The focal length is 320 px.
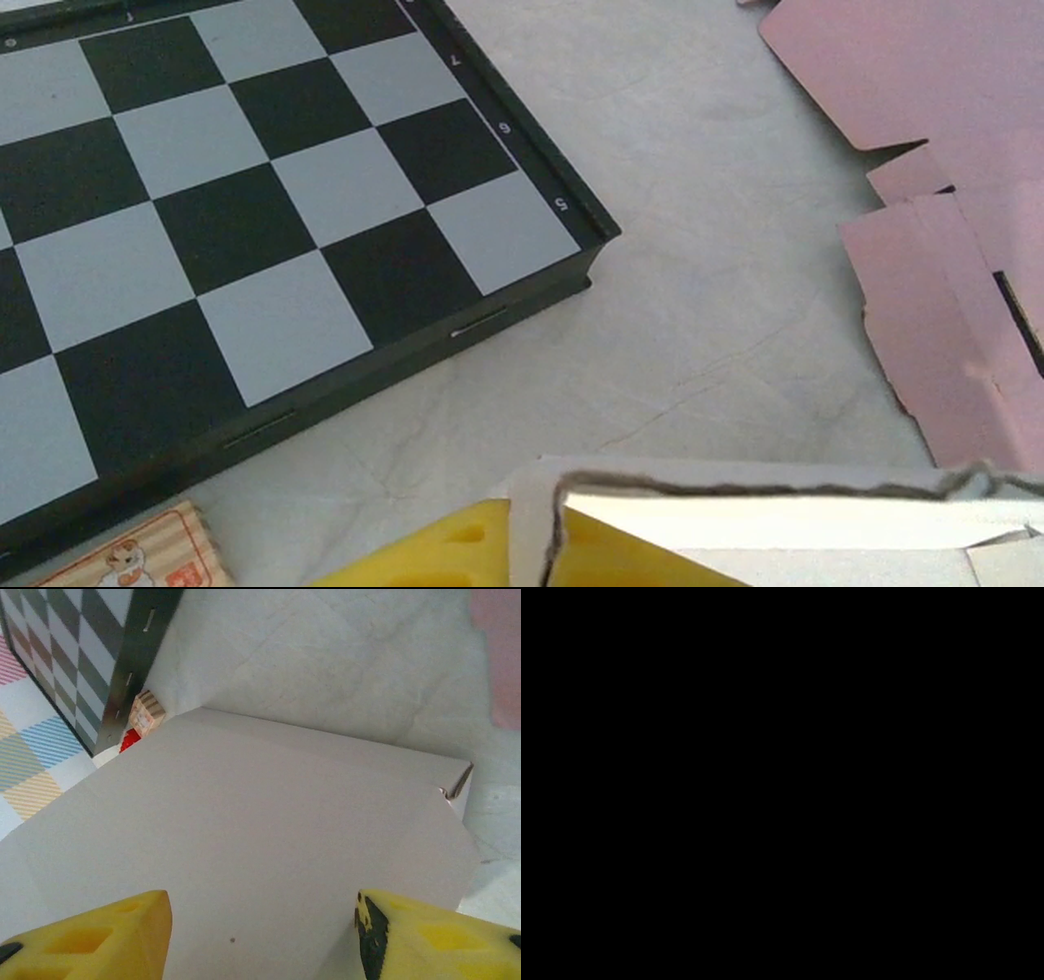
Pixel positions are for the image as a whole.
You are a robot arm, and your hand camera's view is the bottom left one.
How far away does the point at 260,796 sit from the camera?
15.3cm

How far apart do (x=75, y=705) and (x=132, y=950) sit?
14.41 inches

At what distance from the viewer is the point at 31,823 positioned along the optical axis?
0.626 ft

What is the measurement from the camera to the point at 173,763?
0.20 m

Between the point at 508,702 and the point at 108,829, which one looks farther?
the point at 108,829

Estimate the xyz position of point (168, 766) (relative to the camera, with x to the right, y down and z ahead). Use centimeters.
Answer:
(-5.4, -1.1, 19.5)

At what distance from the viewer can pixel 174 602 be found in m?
0.21

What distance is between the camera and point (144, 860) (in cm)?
14.3

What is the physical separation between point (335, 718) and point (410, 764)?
5.0 cm

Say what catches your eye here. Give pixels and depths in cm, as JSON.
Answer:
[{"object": "broad white box panel", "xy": [269, 833], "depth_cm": 13.5}]

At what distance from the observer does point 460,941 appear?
0.07 meters

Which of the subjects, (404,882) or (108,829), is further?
(108,829)

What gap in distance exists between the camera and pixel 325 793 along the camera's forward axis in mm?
144

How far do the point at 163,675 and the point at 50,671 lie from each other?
172mm

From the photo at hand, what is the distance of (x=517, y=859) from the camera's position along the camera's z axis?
151 millimetres

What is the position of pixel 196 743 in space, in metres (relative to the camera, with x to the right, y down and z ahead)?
(-0.039, -0.028, 0.209)

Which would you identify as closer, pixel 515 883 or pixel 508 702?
pixel 508 702

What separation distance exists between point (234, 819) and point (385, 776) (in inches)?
2.77
